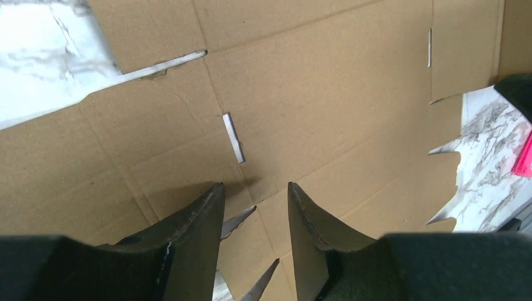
In order to align with the cardboard at 324,83, should the arm translate left or right?
Going by the photo, right.
What is the forward (approach-axis) distance from the jaw tips to the cardboard at 324,83?
About 0.061 m.
